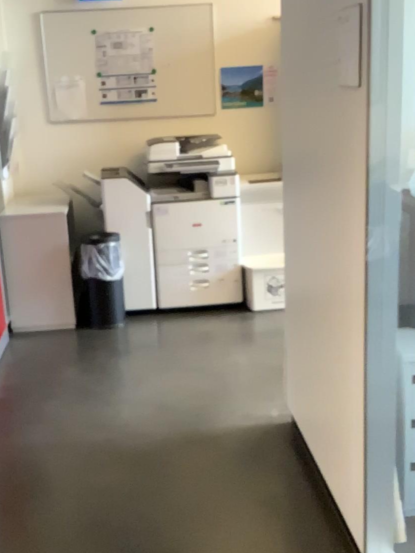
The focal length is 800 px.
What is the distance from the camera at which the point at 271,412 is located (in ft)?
12.4

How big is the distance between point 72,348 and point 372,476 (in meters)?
2.67

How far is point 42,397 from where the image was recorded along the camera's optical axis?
4033mm

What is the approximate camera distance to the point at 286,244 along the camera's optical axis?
121 inches

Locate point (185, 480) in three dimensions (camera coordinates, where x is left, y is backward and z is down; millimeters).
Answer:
(87, -3153, 805)

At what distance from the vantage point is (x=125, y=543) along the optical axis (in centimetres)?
274

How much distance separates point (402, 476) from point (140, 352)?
8.71 feet

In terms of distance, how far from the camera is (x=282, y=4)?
2.71 m

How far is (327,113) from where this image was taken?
2.73 meters

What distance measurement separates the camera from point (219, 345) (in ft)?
15.4

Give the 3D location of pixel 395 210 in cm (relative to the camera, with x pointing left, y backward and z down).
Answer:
(-51, -223, -18)

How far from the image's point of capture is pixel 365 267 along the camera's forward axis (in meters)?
2.27

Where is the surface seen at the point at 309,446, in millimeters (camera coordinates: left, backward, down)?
(-409, -3235, 685)

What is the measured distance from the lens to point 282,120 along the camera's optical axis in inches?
112
